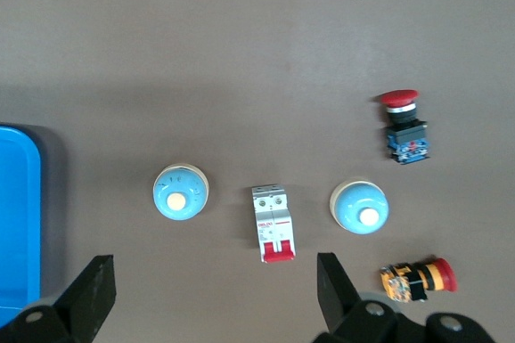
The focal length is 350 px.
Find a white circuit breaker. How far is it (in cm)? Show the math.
Position in the image: (270, 199)
Endpoints: (269, 185), (279, 260)
Span in pixels = √((279 - 269)² + (260 - 185)²) = 76 px
True span ≈ 8.3 cm
Distance from the camera = focal length · true span / span in pixels = 350 · 8.3 / 76 = 38.2 cm
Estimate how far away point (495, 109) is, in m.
0.397
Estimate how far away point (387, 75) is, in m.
0.391
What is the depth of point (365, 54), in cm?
38.8
